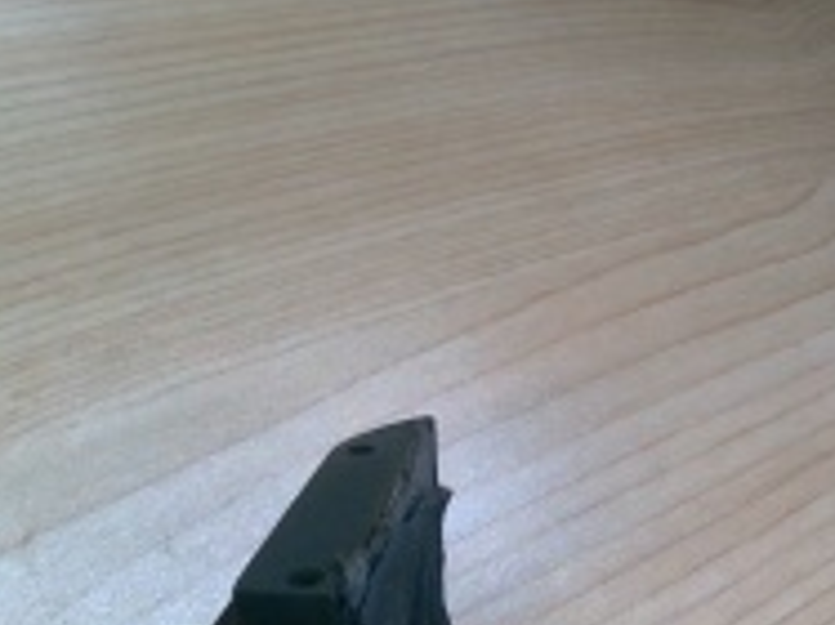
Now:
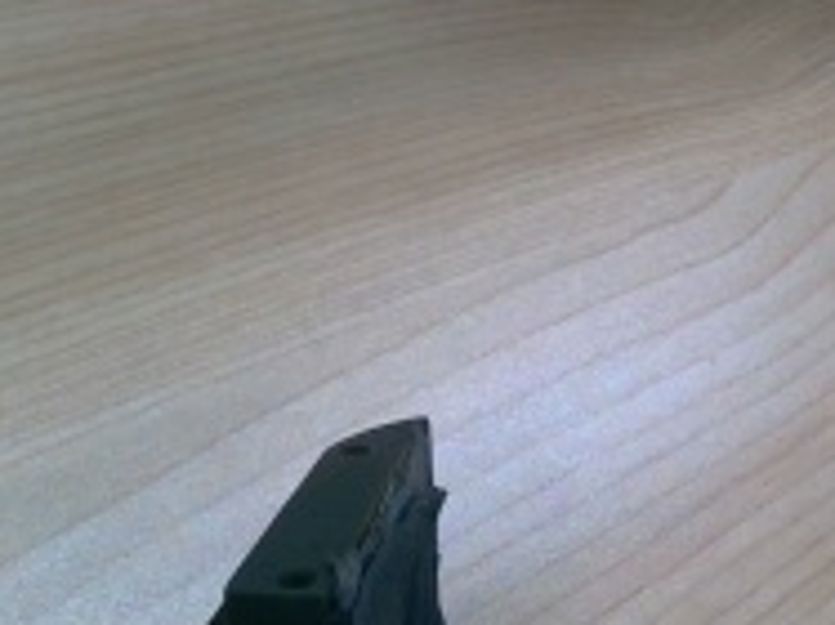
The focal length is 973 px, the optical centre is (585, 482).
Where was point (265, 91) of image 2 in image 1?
[404, 71]
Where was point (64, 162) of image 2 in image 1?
[226, 122]
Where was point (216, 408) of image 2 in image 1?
[355, 353]
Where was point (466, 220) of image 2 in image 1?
[580, 202]
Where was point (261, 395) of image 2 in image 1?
[395, 344]
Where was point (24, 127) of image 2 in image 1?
[192, 88]
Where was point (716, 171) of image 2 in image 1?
[806, 175]
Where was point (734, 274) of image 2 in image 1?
[821, 270]
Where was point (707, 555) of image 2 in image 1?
[791, 524]
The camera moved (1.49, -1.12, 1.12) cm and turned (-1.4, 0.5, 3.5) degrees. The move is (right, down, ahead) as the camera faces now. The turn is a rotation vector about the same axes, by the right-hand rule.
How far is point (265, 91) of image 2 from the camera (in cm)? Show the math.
Match in image 1: (404, 71)
Lens distortion: small
Without the rotation = (404, 71) rotated by (1.4, -0.5, -3.5) degrees = (367, 54)
Shift in x = 367 - 265 = 102 px
Pixels from centre = 367 - 585 = -218 px
Depth = (focal length · move right - pixels from centre · move ahead) / shift = (973 · 1.49 - (-218) · 1.12) / 102 = (1449.77 - (-244.16)) / 102 = 1693.93 / 102 = 16.6 cm
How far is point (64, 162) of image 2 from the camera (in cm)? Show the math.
Match in image 1: (226, 122)
Lens distortion: small
Without the rotation = (226, 122) rotated by (1.4, -0.5, -3.5) degrees = (191, 117)
Shift in x = 191 - 64 = 127 px
Pixels from centre = 191 - 585 = -394 px
Depth = (focal length · move right - pixels from centre · move ahead) / shift = (973 · 1.49 - (-394) · 1.12) / 127 = (1449.77 - (-441.28)) / 127 = 1891.05 / 127 = 14.9 cm
